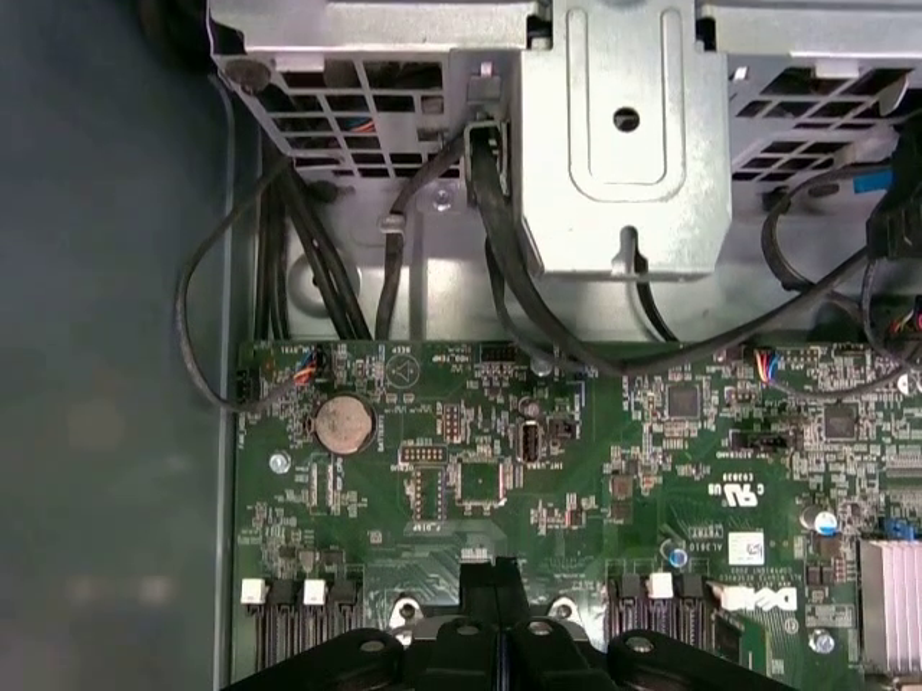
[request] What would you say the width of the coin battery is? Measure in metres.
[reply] 0.022 m
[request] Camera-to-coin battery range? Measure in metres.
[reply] 0.201 m
